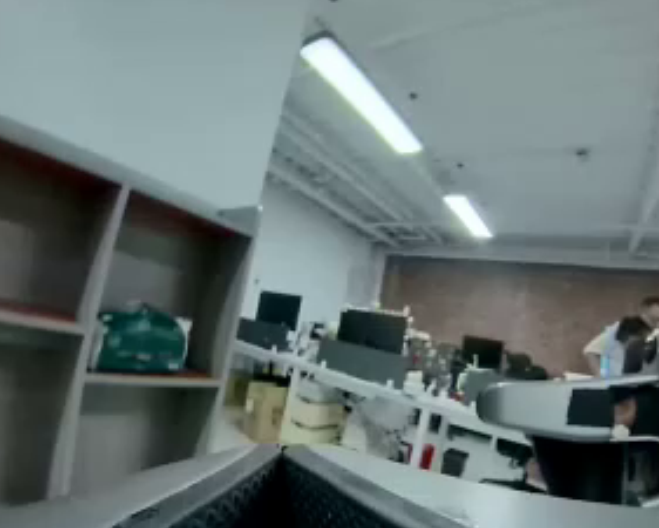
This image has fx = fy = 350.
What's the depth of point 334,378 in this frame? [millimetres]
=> 2731 mm or so.
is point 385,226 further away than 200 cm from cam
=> yep
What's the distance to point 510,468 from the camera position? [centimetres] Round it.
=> Roughly 303 cm.
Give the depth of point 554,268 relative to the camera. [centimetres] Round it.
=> Somewhere near 439 cm.
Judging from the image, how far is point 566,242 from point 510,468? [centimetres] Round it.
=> I get 286 cm.
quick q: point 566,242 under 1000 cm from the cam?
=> yep
